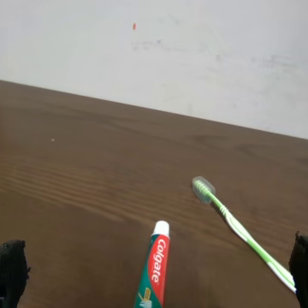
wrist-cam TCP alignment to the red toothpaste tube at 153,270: right 0.0 centimetres and down 13.7 centimetres
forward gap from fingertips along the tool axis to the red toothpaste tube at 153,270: 11.3 centimetres
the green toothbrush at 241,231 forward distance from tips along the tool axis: 18.1 centimetres
